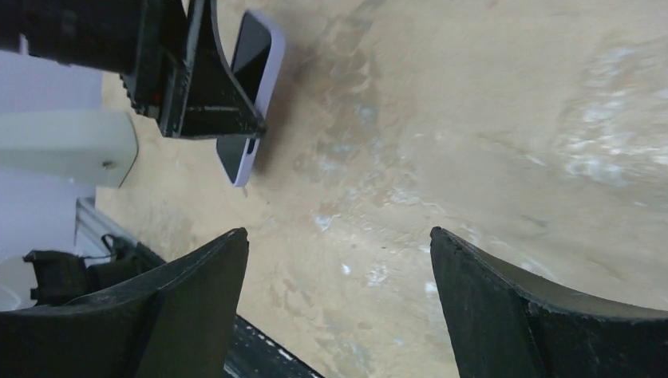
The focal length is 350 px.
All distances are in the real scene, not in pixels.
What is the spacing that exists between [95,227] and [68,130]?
0.24 meters

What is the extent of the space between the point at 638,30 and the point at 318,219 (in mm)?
246

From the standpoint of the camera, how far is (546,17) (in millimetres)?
201

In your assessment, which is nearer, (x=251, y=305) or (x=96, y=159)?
(x=251, y=305)

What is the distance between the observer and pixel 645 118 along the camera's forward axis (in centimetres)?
17.4

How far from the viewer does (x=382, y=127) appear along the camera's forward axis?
0.27 meters

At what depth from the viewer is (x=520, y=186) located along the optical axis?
211 millimetres

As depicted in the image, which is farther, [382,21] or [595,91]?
[382,21]

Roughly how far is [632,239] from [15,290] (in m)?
0.54

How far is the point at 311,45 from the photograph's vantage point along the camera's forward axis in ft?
1.03

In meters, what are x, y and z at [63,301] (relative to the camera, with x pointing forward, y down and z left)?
(0.407, 0.133, 0.319)

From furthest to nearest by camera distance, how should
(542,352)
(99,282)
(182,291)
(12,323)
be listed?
(99,282), (182,291), (542,352), (12,323)

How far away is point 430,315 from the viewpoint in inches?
9.81

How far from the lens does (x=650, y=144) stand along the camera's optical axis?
0.17 m

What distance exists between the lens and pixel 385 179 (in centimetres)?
27.0

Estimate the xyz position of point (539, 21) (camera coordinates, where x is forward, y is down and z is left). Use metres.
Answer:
(0.203, -0.099, -0.122)

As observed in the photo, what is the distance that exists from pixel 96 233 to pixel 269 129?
499 millimetres

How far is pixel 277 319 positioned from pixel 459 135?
25.1 centimetres

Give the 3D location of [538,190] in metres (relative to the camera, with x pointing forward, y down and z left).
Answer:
(0.205, 0.001, -0.123)

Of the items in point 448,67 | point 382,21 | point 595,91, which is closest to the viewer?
point 595,91

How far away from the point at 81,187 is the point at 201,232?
16.87 inches

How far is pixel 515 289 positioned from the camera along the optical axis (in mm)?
82
